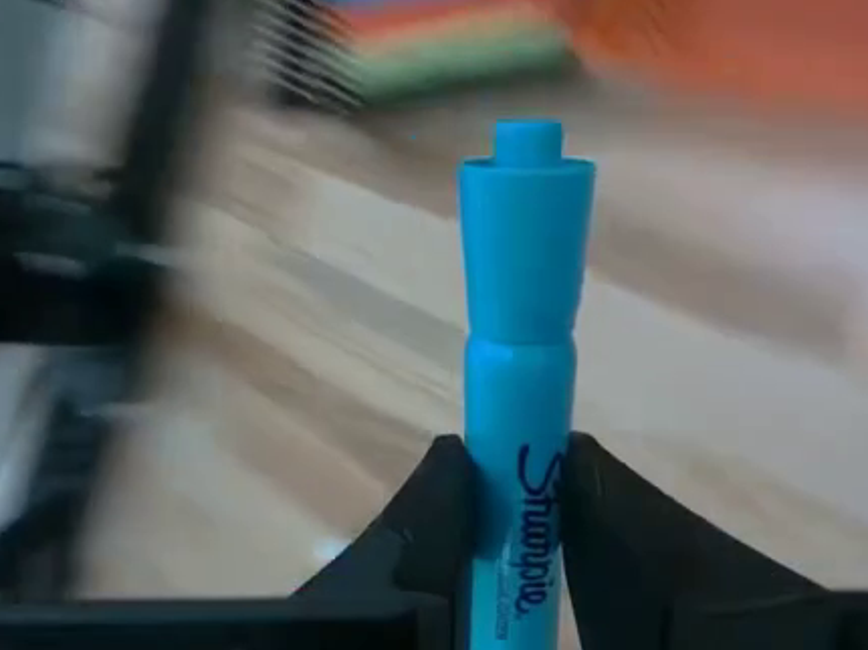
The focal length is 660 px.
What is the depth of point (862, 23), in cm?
22.4
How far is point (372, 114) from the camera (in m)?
0.333
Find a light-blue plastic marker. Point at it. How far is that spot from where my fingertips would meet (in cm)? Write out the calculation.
Where the fingertips would meet: pixel (513, 455), depth ≈ 10.9 cm
Light-blue plastic marker: pixel (525, 188), depth ≈ 7.7 cm
Forward = object depth - fingertip depth = 7.7 - 10.9 = -3.2 cm
Right of the fingertips ≈ -0.2 cm
Down from the fingertips ≈ -3.7 cm
Distance = √(forward² + right² + down²) = √((-3.2)² + (-0.2)² + (-3.7)²) = 4.9 cm
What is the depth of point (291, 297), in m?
0.360
